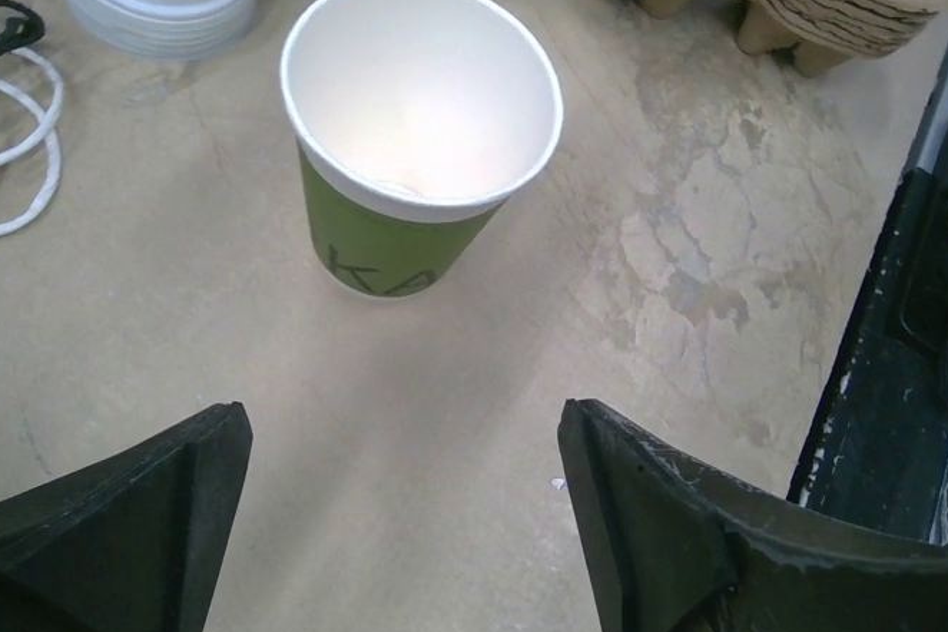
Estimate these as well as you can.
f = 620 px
### The cup located at <395, 237>: how far in front of the fingers, along the direction the hand points?
73 mm

### How far to the left or right of where the gripper is pointing is the cup located at <395, 237>?
left by 6 mm

